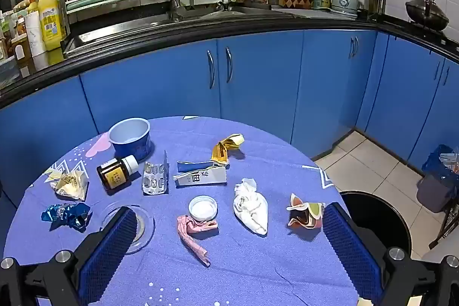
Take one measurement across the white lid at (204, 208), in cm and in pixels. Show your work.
Actual size ~ 4.2 cm
Endpoints: (188, 208), (217, 208)
Apparent size = 217 - 188 = 29 px
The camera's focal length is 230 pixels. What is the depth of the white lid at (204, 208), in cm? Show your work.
Distance from the camera = focal length * actual size / apparent size = 230 * 4.2 / 29 = 33.3 cm
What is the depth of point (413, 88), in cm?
100.7
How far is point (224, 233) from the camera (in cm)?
30.0
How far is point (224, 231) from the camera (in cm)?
30.2
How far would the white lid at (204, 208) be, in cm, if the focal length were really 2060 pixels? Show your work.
Distance from the camera = focal length * actual size / apparent size = 2060 * 4.2 / 29 = 298.3 cm
